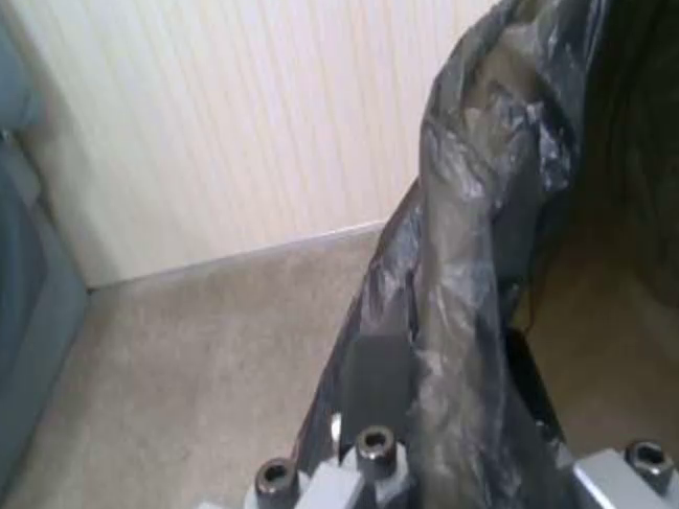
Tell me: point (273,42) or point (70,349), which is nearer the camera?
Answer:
point (273,42)
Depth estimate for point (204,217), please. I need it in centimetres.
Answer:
around 90.5 cm
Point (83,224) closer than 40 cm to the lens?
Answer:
no
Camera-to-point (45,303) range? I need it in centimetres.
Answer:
around 83.4 cm
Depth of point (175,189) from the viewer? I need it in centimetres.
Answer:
around 87.7 cm
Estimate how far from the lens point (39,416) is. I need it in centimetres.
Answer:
around 80.4 cm
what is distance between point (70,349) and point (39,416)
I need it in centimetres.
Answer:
around 11.0 cm
